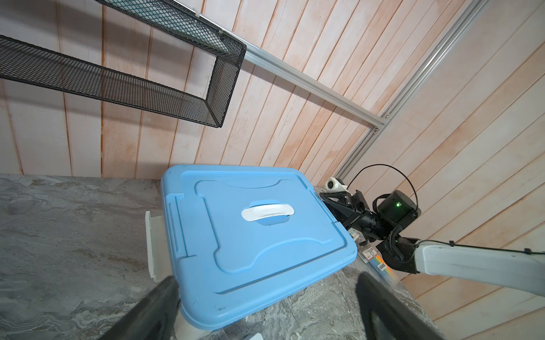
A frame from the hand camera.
**Is the lid less than 48 cm away from the gripper tips or not? Write 1 for yes and 0 for no.**
1

**Which direction and how far sideways to align the fingertips with the white handle seen at [267, 210] (centimeters)?**
right: 0.5

**What's the approach-axis offset to the white handle seen at [267, 210] from the fingertips (centimeters)? Just the number.**
21.9

